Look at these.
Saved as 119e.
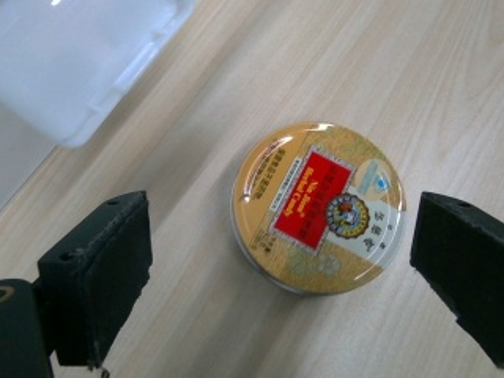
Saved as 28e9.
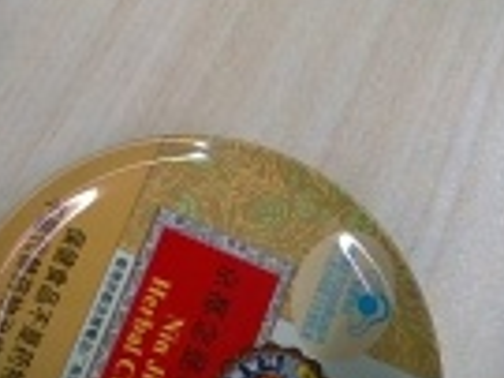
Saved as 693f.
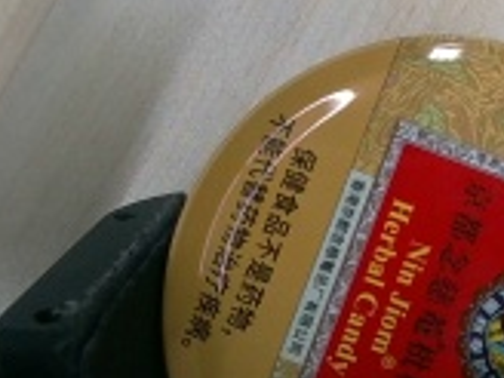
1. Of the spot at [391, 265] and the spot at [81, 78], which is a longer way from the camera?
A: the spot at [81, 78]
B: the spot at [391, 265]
A
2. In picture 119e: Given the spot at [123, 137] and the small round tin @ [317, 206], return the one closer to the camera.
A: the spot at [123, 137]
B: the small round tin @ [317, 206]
B
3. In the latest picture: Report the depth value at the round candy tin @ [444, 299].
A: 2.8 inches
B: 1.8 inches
A
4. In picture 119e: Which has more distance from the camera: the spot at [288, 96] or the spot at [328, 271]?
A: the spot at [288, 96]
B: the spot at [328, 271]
A
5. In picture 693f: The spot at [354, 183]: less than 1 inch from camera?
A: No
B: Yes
A
